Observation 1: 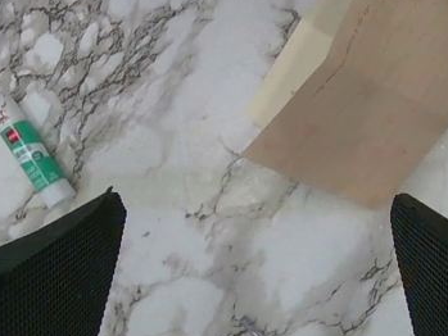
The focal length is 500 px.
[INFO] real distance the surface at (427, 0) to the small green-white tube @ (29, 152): 10 inches
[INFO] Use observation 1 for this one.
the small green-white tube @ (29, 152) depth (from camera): 14 inches
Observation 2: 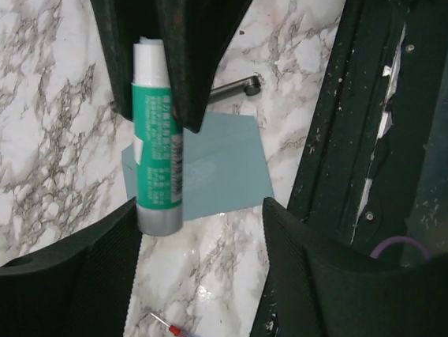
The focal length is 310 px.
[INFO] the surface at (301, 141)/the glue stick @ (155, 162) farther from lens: the surface at (301, 141)
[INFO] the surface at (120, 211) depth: 5 inches
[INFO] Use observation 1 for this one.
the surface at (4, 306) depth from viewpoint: 4 inches
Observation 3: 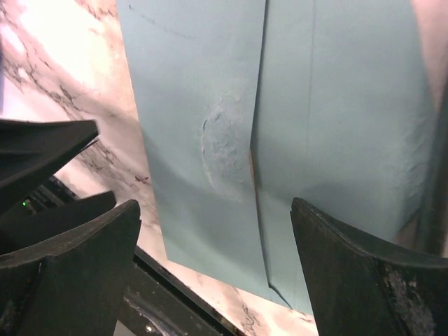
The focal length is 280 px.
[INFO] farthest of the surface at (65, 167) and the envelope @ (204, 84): the surface at (65, 167)
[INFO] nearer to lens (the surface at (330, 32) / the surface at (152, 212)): the surface at (330, 32)
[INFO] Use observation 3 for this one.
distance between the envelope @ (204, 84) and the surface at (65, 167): 7 inches
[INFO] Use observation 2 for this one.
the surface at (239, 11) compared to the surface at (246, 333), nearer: the surface at (239, 11)
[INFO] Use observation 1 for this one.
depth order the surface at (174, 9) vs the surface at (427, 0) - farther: the surface at (174, 9)
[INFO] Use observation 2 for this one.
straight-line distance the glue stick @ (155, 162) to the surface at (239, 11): 3 inches
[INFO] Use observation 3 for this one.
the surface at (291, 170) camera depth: 6 inches
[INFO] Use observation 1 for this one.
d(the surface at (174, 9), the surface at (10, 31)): 5 inches
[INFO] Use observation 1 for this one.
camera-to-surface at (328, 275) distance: 12 inches
